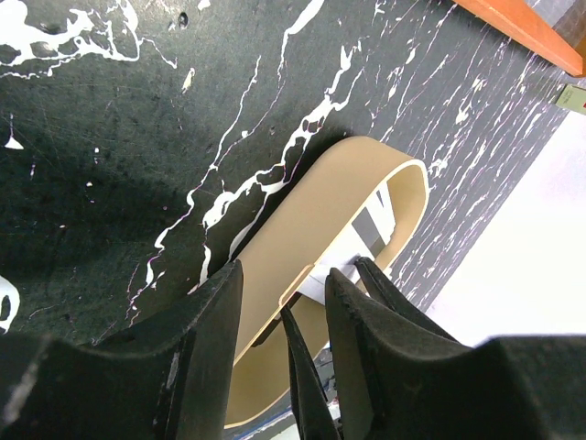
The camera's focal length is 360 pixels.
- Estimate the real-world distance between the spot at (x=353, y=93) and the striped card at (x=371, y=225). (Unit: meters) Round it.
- 0.08 meters.
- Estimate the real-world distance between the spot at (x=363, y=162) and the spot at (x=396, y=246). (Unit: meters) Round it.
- 0.10 meters.
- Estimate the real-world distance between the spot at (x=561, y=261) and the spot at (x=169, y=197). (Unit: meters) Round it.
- 0.83 meters.
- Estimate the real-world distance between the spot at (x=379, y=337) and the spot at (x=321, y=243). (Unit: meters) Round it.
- 0.10 meters.
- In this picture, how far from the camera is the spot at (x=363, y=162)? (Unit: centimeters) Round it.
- 18 centimeters.
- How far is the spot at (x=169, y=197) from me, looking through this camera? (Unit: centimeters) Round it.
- 15 centimeters.
